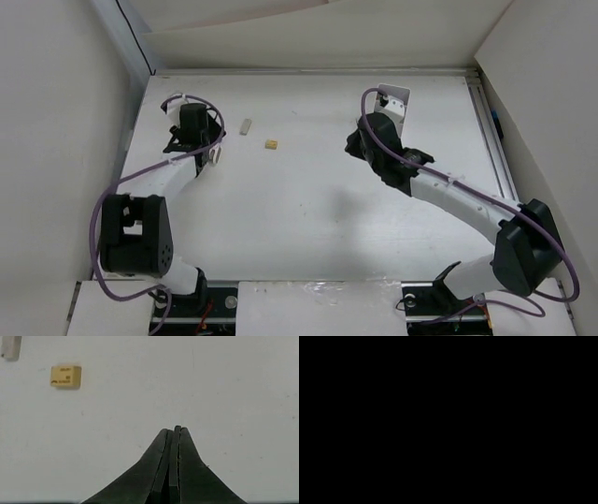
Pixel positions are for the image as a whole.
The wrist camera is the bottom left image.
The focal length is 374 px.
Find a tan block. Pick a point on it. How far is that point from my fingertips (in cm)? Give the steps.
Where the fingertips would meet: pixel (175, 436), depth ≈ 14.9 cm
Tan block: pixel (65, 376), depth ≈ 39.3 cm
Forward = object depth - fingertip depth = 39.3 - 14.9 = 24.4 cm
Right of the fingertips ≈ -12.4 cm
Down from the fingertips ≈ -3.2 cm
Straight-line distance = √(forward² + right² + down²) = √(24.4² + (-12.4)² + (-3.2)²) = 27.6 cm
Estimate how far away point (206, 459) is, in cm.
32.4
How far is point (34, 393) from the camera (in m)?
0.429
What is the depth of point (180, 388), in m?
0.343
